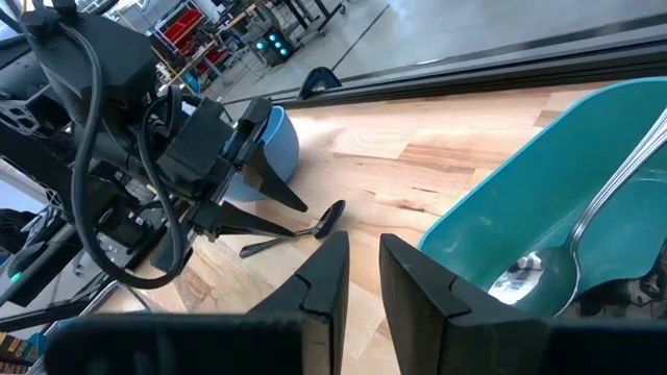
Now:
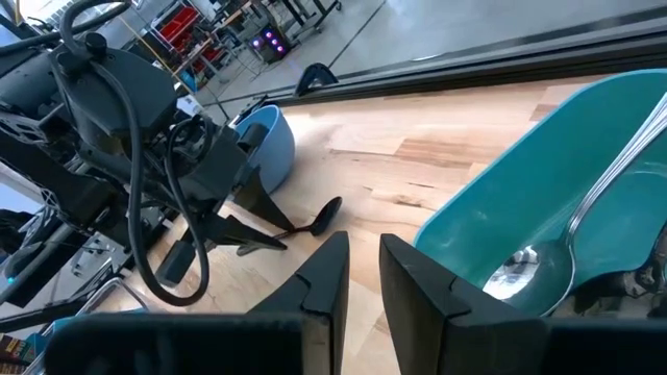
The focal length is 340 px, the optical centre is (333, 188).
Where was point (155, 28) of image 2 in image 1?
[160, 30]
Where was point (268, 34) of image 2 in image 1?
[271, 37]
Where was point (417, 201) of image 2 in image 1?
[421, 206]
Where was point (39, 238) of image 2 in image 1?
[41, 237]
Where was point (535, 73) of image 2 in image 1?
[539, 79]
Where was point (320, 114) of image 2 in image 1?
[324, 117]
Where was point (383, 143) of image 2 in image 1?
[386, 147]
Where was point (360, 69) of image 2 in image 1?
[363, 72]
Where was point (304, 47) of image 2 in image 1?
[308, 50]
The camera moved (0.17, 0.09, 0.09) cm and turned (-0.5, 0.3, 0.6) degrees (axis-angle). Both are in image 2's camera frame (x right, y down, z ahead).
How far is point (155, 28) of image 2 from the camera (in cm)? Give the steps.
Same point in image 1: (160, 30)
Lens distortion: small
With the camera's turn undone = (160, 30) rotated by (0.5, -0.3, -0.6) degrees = (155, 28)
Parallax in x = 155 − 155 = 0 px, too small to triangulate
Depth ≈ 472.9 cm
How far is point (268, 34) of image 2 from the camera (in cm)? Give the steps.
Same point in image 1: (271, 37)
Lens distortion: small
With the camera's turn undone = (271, 37) rotated by (0.5, -0.3, -0.6) degrees = (267, 34)
Parallax in x = 267 − 268 = -1 px, too small to triangulate
Depth ≈ 473.6 cm
